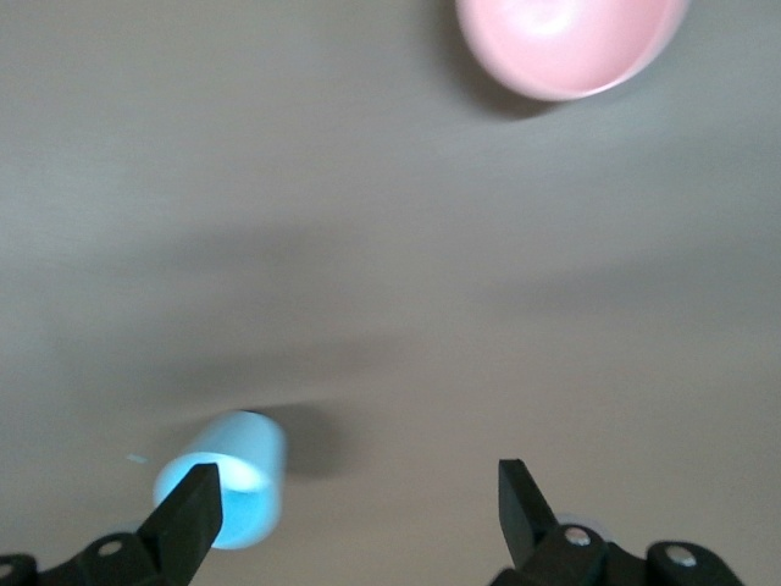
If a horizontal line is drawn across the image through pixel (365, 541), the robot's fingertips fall above it.
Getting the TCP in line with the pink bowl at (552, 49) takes 12.2 cm right and 20.9 cm up.
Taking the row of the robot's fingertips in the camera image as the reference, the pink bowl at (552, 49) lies above it.
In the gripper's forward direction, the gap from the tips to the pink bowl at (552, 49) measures 18.2 cm.
